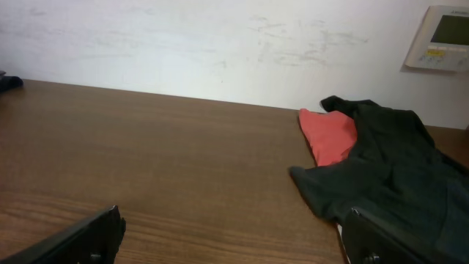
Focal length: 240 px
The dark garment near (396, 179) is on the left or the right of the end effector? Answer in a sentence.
The side of the gripper that the dark garment near (396, 179) is on is the right.

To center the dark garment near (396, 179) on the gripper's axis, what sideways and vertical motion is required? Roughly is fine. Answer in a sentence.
To line the gripper up with the dark garment near (396, 179) in its own frame, it should move 22cm right and 12cm down.

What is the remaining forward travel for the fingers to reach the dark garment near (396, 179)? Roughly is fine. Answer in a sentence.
Depth-wise, along the approach, the dark garment near (396, 179) lies in front of the fingers by 19cm.

